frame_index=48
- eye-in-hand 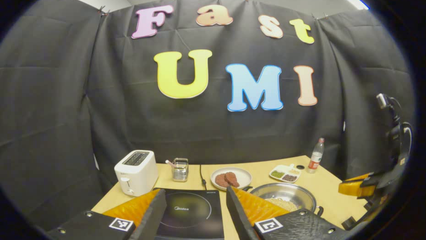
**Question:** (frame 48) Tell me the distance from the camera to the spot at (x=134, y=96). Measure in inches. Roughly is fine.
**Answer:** about 32 inches

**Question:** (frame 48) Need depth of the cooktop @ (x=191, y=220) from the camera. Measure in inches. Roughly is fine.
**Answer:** about 14 inches

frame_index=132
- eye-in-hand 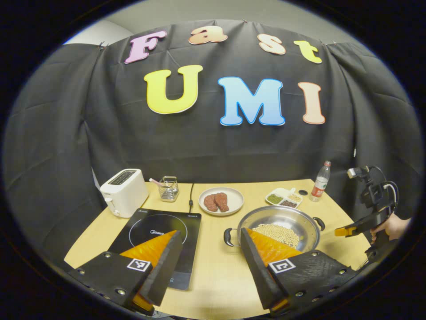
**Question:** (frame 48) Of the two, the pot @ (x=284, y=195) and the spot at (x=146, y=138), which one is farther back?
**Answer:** the spot at (x=146, y=138)

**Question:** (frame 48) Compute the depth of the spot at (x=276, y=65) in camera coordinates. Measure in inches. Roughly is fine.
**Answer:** about 34 inches

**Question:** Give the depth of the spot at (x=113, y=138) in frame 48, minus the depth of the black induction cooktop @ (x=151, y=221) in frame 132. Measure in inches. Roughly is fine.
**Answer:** 15 inches

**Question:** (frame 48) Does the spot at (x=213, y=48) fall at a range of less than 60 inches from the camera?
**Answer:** yep

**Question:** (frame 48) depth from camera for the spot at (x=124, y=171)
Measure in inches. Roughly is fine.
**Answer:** about 19 inches

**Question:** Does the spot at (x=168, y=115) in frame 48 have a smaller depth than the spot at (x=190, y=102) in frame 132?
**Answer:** nope

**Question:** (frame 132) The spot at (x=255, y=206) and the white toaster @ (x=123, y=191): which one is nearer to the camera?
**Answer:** the white toaster @ (x=123, y=191)

